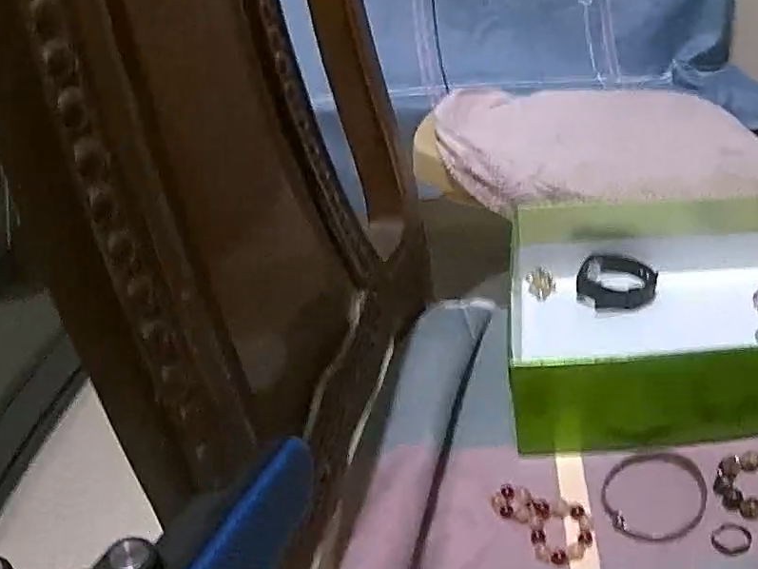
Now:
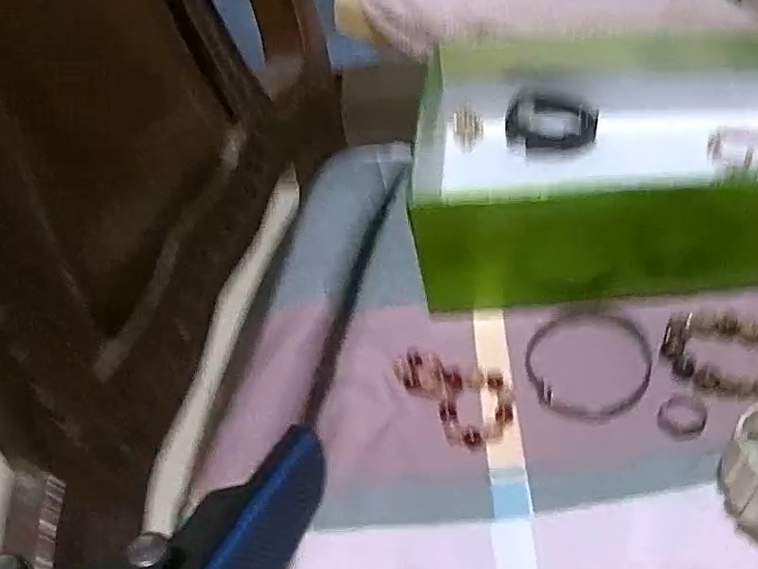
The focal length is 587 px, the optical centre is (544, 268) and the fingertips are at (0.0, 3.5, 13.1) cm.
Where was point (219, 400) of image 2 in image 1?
[344, 524]
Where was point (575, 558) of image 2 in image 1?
out of view
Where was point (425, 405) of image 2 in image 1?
[518, 530]
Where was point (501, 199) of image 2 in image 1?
[579, 360]
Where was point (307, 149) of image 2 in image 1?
[407, 302]
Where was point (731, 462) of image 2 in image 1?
out of view
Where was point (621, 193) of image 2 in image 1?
[681, 354]
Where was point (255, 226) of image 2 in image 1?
[375, 378]
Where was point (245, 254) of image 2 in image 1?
[367, 402]
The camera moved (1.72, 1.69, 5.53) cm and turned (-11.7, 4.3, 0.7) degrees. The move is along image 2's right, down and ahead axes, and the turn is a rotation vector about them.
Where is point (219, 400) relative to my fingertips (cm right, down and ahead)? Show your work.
Match in image 1: (344, 524)
Lens distortion: too large to triangulate
Depth by eye ≈ 20.5 cm
Right of the camera ≈ -13.1 cm
Down from the camera ≈ 5.3 cm
Offset = (right, down, depth) - fingertips = (-13.1, 5.3, 20.5) - (0.0, 3.5, 13.1) = (-13.1, 1.8, 7.4) cm
If I closed now, would that point be between the fingertips? no
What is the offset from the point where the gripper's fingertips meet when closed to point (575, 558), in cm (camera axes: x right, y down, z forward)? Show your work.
Match in image 1: out of view, so can't triangulate
Depth by eye ≈ 19.8 cm
Right of the camera ≈ 1.2 cm
Down from the camera ≈ 10.7 cm
Offset = (right, down, depth) - fingertips = (1.2, 10.7, 19.8) - (0.0, 3.5, 13.1) = (1.2, 7.2, 6.7) cm
If I closed now, would that point be between the fingertips? no
